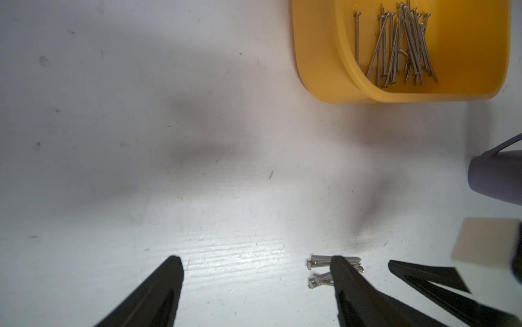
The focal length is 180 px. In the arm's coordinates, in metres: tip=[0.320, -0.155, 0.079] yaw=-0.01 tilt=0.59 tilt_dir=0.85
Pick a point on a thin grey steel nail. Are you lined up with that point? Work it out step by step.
Thin grey steel nail: at (357, 14)
Going straight down, the gripper lands at: (227, 220)
Offset right in the image ≈ 0.140 m
Offset up in the image ≈ 0.190 m
Image right, in the arm's axes = (cos(yaw), sin(yaw)) = (cos(-0.01), sin(-0.01)) = (1.000, -0.010)
Image up, in the arm's axes = (-sin(yaw), cos(yaw)) = (0.010, 1.000)
Move = offset right * image right + offset up * image up = 0.140 * (1.000, -0.010) + 0.190 * (0.010, 1.000) = (0.142, 0.189) m
Target = tip + move = (0.320, -0.155) + (0.142, 0.189) = (0.462, 0.034) m
Distance to move = sqrt(0.142^2 + 0.189^2) = 0.236 m
Lined up (within 0.02 m)? 0.236 >= 0.02, so no
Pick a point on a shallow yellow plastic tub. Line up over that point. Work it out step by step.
Shallow yellow plastic tub: at (468, 31)
Going straight down, the gripper lands at: (227, 220)
Offset right in the image ≈ 0.280 m
Offset up in the image ≈ 0.187 m
Image right, in the arm's axes = (cos(yaw), sin(yaw)) = (cos(-0.01), sin(-0.01)) = (1.000, -0.010)
Image up, in the arm's axes = (-sin(yaw), cos(yaw)) = (0.010, 1.000)
Move = offset right * image right + offset up * image up = 0.280 * (1.000, -0.010) + 0.187 * (0.010, 1.000) = (0.282, 0.184) m
Target = tip + move = (0.320, -0.155) + (0.282, 0.184) = (0.602, 0.029) m
Distance to move = sqrt(0.282^2 + 0.184^2) = 0.337 m
Lined up before the move (within 0.02 m)? 0.337 >= 0.02, so no
